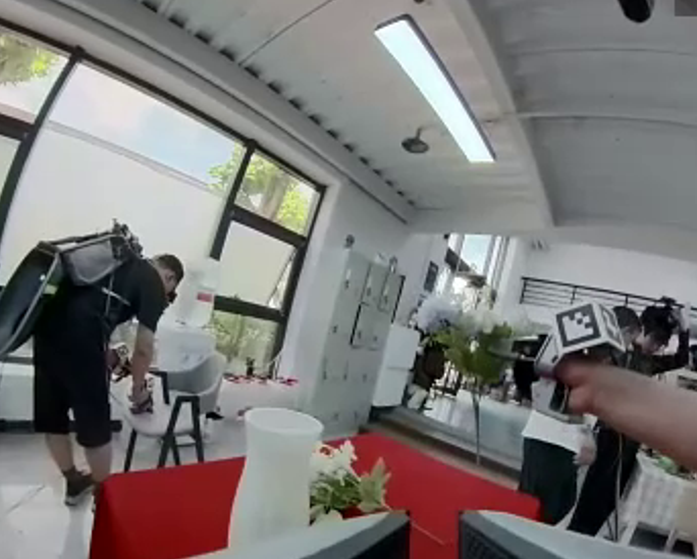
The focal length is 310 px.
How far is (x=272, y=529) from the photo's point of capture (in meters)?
0.248

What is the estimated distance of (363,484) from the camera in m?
0.464

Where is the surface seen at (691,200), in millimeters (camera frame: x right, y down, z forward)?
(2748, -914, 1641)

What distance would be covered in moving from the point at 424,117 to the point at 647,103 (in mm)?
1625

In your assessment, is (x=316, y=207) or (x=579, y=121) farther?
(x=316, y=207)

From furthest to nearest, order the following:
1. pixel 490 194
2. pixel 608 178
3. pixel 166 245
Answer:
pixel 490 194 → pixel 166 245 → pixel 608 178

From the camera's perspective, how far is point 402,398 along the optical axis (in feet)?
12.483

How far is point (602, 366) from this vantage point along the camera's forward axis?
0.940ft

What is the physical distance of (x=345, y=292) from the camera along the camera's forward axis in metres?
3.061

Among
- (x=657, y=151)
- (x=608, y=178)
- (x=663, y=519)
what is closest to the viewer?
(x=663, y=519)

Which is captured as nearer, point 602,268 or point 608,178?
point 608,178

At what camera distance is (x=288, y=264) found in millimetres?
3580

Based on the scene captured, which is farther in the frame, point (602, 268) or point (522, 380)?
point (602, 268)

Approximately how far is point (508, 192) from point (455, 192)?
2.114ft

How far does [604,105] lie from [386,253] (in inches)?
114.71

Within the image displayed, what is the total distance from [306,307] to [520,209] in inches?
100.46

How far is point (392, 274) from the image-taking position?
11.478ft

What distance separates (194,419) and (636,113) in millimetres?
3135

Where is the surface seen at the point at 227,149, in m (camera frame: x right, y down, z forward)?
(-1.151, -1.219, 2.991)

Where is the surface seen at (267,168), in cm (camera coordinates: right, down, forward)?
(-83.0, -112.8, 329.2)

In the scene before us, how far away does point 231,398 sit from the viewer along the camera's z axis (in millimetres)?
2514

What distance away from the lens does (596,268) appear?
14.811 feet

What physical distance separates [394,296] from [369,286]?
0.412m
